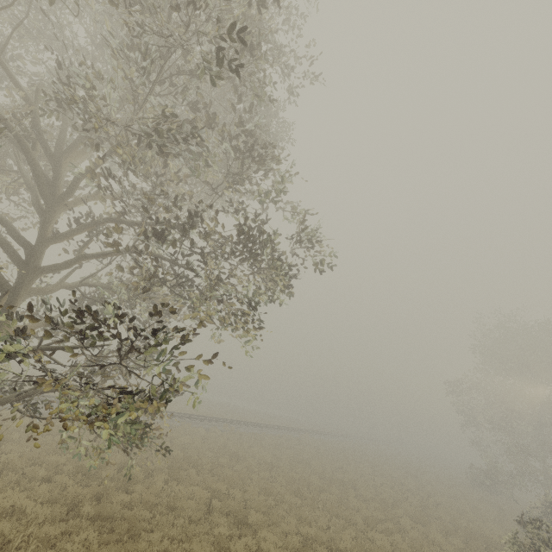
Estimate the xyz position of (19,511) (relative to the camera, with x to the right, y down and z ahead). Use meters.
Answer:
(-7.34, 6.74, 7.89)

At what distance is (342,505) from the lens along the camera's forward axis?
583 inches

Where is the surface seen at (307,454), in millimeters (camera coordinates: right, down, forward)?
(2832, 16099, 24828)

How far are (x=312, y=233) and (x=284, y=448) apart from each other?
2401 centimetres

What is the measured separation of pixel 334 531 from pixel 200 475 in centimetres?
664

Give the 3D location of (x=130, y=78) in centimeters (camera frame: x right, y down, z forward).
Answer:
(-335, -454, 636)

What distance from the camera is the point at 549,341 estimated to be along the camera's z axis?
27.9m

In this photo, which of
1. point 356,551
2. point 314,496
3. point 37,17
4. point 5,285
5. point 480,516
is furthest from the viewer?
point 480,516

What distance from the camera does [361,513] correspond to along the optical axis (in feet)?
45.3

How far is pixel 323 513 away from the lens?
43.0 feet

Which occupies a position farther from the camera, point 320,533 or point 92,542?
point 320,533

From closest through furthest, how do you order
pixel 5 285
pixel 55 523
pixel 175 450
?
pixel 5 285 → pixel 55 523 → pixel 175 450

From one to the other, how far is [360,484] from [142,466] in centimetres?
1486

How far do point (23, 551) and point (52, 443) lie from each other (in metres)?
8.39

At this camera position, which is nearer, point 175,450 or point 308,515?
point 308,515

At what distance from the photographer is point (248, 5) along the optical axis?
531cm

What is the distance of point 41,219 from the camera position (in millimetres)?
8031

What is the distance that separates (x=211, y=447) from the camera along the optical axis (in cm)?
1977

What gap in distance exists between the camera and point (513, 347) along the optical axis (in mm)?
31422

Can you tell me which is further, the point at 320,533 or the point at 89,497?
the point at 320,533

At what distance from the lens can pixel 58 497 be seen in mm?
8992
